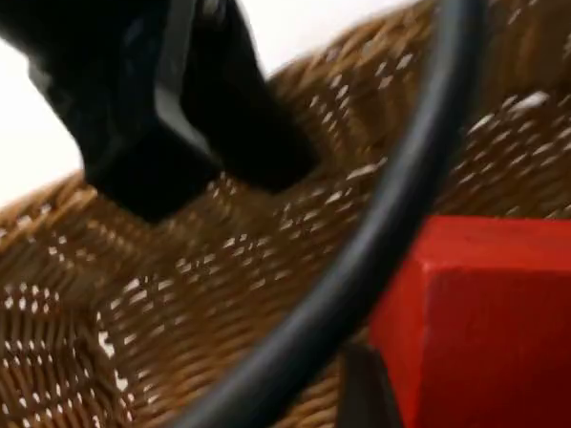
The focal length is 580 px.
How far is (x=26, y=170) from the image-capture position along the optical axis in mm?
351

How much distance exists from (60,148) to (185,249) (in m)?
0.123

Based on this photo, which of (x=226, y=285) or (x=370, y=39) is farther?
(x=226, y=285)

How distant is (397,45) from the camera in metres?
0.212

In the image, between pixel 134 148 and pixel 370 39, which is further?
pixel 370 39

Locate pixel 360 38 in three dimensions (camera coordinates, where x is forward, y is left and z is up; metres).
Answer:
(0.214, -0.027, 0.063)

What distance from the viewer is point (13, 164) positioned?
0.353m

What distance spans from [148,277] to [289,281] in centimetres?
7.1

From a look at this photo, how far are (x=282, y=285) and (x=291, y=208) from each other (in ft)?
0.122

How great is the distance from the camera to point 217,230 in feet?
0.904

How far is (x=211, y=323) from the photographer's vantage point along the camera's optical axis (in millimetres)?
277

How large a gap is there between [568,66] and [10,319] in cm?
26.7

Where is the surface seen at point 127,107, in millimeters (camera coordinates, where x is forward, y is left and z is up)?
(114, 31, 21)

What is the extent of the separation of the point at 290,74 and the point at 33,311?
0.160 metres

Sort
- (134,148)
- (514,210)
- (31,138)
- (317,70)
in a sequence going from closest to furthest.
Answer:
(134,148) → (317,70) → (514,210) → (31,138)

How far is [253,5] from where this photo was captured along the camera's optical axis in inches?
13.82

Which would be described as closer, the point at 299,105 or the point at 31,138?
the point at 299,105

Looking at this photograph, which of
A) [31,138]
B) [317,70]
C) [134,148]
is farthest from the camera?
[31,138]

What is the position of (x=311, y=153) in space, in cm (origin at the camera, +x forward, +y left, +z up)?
(21.2, -1.0, 2.2)

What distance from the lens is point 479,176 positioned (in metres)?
0.267

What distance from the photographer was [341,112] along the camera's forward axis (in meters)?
0.232

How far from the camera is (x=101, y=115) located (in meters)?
0.118
